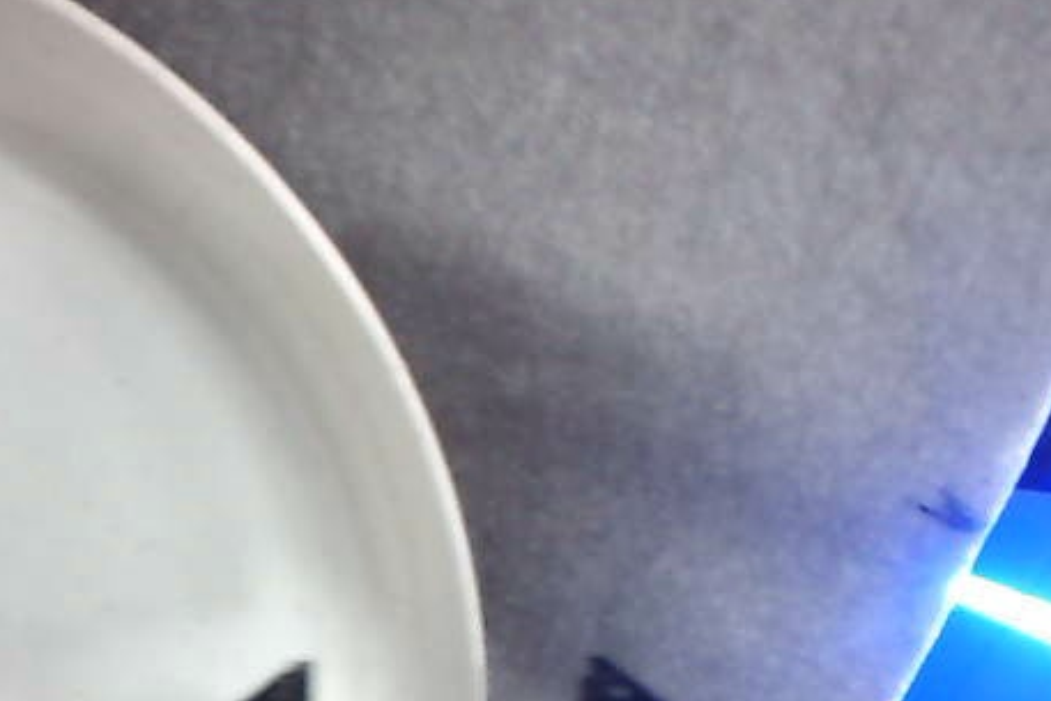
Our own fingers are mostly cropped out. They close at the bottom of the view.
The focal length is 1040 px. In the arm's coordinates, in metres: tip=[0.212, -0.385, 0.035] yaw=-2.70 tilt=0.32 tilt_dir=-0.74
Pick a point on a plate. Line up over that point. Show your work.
Plate: pixel (72, 458)
Where the gripper would land: (454, 686)
Offset right in the picture ≈ -0.057 m
Offset up in the picture ≈ 0.030 m
Picture right, in the arm's axes = (cos(yaw), sin(yaw)) = (cos(-2.70), sin(-2.70)) = (-0.904, -0.427)
Picture up, in the arm's axes = (-sin(yaw), cos(yaw)) = (0.427, -0.904)
Move = offset right × picture right + offset up × picture up = -0.057 × (-0.904, -0.427) + 0.030 × (0.427, -0.904) = (0.064, -0.003) m
Goal = tip + move = (0.212, -0.385) + (0.064, -0.003) = (0.276, -0.388) m
Distance to move = √(0.064² + (-0.003)²) = 0.064 m
Already lined up (within 0.02 m)? 0.064 ≥ 0.02, so no
